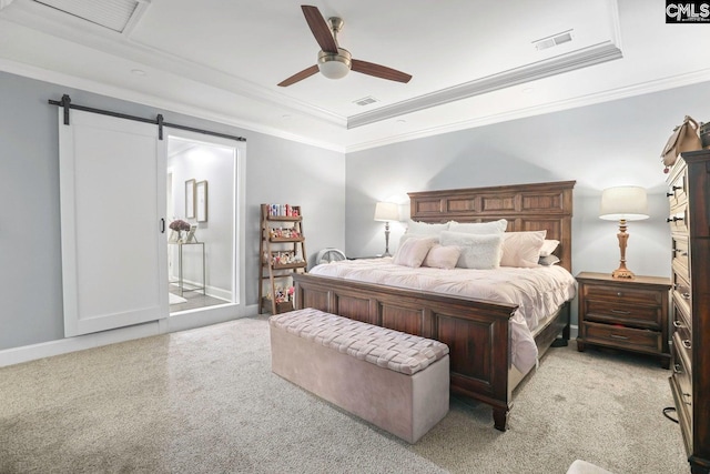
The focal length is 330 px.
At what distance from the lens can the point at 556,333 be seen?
3.12 m

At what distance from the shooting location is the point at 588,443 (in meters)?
1.76

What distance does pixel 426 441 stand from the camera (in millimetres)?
1794

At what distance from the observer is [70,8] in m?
2.24

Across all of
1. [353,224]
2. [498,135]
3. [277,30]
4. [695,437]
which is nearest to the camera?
[695,437]

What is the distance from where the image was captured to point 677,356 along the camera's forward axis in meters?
2.17

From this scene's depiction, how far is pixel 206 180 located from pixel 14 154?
2.80 metres

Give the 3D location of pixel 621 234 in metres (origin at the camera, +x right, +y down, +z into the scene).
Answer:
(2.57, -0.02, 3.13)

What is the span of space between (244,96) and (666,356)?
4.64 meters

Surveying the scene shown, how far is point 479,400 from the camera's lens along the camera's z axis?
1974 mm

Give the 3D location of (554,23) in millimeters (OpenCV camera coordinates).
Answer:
(1467, -1570, 2396)

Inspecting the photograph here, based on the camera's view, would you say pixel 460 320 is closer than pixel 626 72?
Yes

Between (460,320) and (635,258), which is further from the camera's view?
(635,258)

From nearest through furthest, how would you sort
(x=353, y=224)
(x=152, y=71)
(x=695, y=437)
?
(x=695, y=437)
(x=152, y=71)
(x=353, y=224)

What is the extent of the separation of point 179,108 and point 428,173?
3349mm

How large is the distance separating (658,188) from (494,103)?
70.7 inches

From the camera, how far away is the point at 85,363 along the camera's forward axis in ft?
9.32

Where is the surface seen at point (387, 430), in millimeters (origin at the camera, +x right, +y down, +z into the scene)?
(185, 1091, 1839)

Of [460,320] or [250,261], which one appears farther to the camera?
[250,261]

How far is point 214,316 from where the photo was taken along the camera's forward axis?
13.5 feet

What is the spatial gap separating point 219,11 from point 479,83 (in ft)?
8.27

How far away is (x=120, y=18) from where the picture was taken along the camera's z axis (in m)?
2.37

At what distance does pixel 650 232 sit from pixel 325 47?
11.4ft
